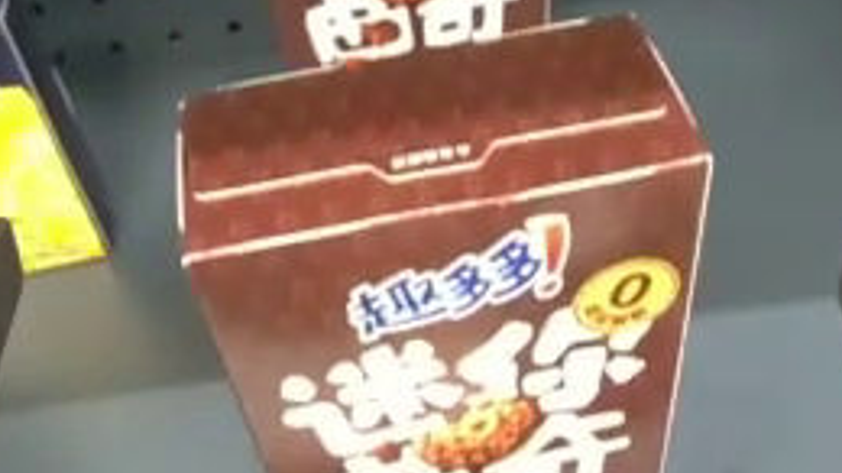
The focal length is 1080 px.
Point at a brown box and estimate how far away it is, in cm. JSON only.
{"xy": [445, 199], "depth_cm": 17.3}
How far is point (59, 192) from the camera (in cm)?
35.6
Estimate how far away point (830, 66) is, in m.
0.404
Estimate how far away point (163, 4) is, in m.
0.423
